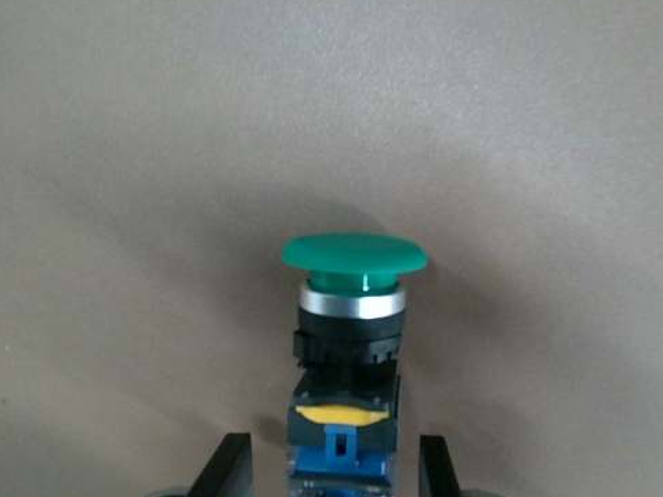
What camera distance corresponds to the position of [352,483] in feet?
0.46

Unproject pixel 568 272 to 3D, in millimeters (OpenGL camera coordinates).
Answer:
(72, -7, -157)

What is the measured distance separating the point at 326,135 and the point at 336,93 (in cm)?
1.3

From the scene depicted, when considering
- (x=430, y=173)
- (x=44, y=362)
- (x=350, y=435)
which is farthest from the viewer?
(x=44, y=362)

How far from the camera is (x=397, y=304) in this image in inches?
5.69

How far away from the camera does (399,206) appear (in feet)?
0.53

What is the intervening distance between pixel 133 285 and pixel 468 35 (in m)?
0.13

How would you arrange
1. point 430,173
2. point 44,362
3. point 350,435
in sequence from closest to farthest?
point 350,435 < point 430,173 < point 44,362

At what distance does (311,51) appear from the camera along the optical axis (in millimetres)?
159

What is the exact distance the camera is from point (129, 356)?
18.1cm

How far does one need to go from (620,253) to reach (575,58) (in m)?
0.06

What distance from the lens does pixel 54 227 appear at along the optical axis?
0.584ft

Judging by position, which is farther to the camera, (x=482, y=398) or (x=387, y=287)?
(x=482, y=398)

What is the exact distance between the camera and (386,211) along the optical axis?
0.533ft

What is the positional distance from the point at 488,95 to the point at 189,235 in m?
0.10

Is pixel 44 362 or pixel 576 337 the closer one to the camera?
pixel 576 337

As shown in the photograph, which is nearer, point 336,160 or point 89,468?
point 336,160

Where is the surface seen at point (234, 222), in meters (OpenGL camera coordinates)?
(-0.030, 0.008, -0.170)

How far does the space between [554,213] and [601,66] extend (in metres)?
0.04

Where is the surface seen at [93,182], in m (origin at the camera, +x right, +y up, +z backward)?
(-0.074, 0.020, -0.174)

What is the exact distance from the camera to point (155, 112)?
0.17 metres

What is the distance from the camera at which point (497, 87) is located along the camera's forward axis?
0.15m

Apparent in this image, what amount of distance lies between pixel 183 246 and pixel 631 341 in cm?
14.3
